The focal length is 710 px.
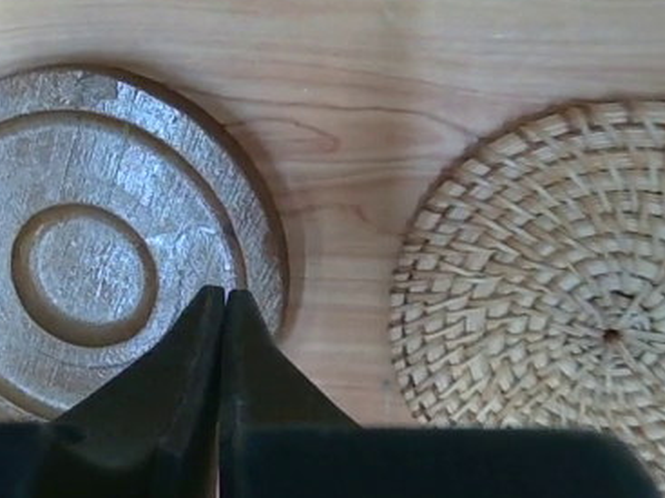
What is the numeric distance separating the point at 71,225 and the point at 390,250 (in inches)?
3.21

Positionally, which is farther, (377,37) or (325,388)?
(325,388)

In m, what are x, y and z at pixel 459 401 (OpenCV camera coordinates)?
(0.032, 0.039, 0.186)

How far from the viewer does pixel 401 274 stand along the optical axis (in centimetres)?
17.7

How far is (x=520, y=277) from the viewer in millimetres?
174

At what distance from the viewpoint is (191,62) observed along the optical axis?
167 millimetres

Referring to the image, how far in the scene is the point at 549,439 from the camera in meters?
0.035

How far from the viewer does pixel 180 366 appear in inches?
3.83

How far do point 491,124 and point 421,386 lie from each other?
0.225 feet

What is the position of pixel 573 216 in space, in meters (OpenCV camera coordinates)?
(0.055, -0.008, 0.169)

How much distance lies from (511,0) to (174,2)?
3.04 inches

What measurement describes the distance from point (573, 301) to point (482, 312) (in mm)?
21

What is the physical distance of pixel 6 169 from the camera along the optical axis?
170 mm

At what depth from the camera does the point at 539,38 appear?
160 millimetres

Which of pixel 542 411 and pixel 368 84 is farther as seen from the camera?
pixel 542 411

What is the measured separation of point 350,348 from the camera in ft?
0.622

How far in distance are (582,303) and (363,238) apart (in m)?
0.054

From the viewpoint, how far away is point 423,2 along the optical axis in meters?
0.159

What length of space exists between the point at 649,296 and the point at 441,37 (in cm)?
7.8

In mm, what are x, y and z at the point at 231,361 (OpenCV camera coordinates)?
(-15, 16, 101)
